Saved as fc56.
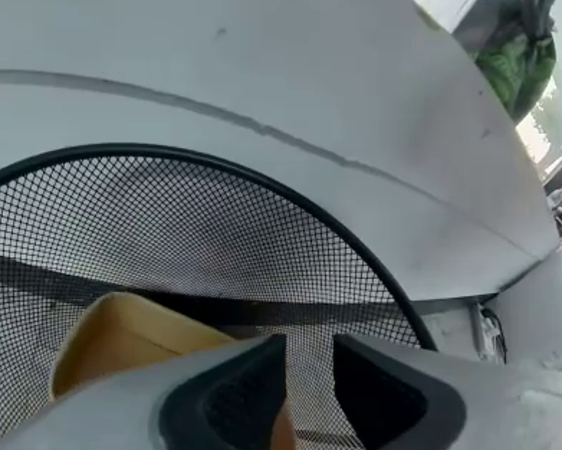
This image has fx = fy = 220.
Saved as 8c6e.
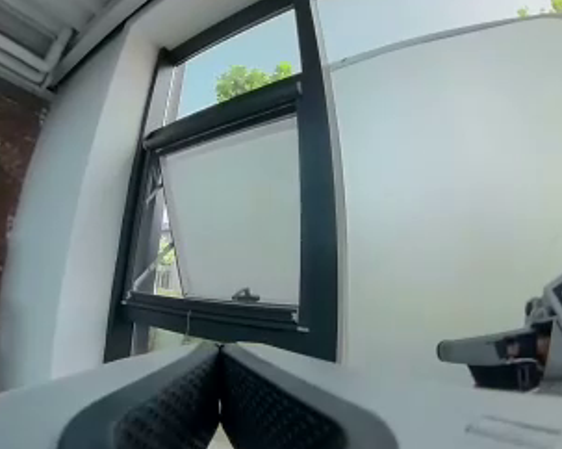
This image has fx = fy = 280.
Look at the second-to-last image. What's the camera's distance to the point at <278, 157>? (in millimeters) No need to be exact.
Depth: 128mm.

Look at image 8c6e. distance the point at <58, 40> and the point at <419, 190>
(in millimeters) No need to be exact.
Estimated: 2443mm.

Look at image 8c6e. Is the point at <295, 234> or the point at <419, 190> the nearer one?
The point at <419, 190> is nearer.

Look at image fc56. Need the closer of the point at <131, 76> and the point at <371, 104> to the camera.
It's the point at <131, 76>.

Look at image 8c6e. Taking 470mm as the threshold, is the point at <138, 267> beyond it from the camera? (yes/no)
Yes.

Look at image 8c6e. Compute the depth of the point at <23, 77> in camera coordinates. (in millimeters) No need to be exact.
About 1327mm.

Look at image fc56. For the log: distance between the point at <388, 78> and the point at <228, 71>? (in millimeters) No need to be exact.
approx 82mm

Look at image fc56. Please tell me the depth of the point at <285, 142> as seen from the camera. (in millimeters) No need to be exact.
Approximately 121mm.

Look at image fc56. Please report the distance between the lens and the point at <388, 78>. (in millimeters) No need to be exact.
94mm from the camera.

